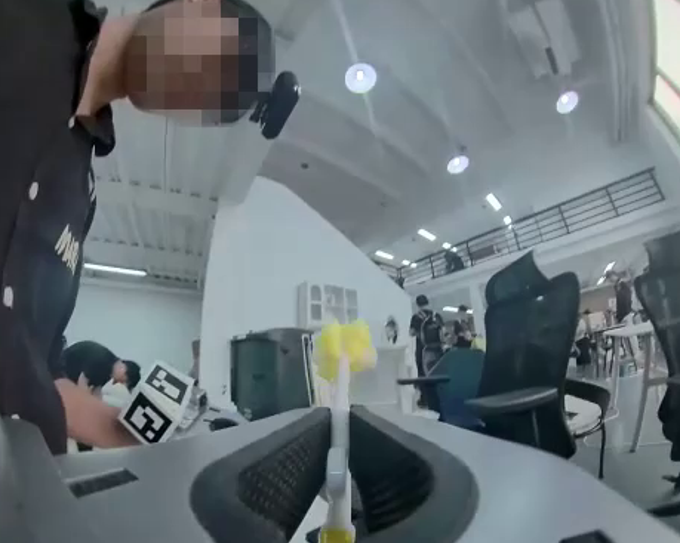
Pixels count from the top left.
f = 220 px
farther from camera: the spot at (274, 271) than the spot at (267, 388)? Return a boolean. true
farther from camera: the spot at (160, 246) than the spot at (437, 203)? Return a boolean. false
farther from camera: the spot at (415, 127) than the spot at (348, 305)? Return a boolean. true
distance from camera to the spot at (295, 293) in m? No need to be exact. Digits only. 3.2
How far do you reckon the spot at (348, 305) is from the spot at (295, 293) in m? No need to be exact. Digits only. 0.9
How far is the spot at (437, 203) away from the spot at (160, 246) in m? No need to be exact. Digits only. 7.6
